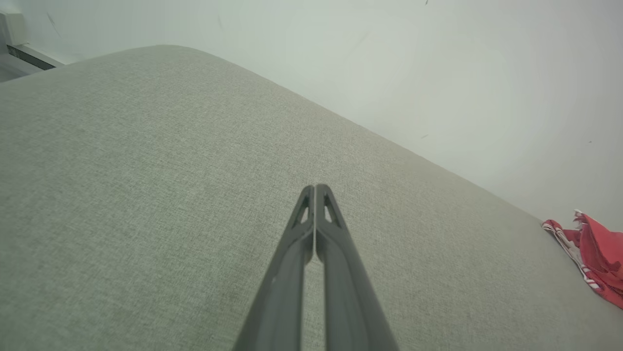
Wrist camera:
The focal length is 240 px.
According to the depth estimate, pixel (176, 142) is 225 mm from the camera.
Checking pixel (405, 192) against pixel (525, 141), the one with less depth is pixel (405, 192).
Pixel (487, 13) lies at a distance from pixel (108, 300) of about 735 mm.
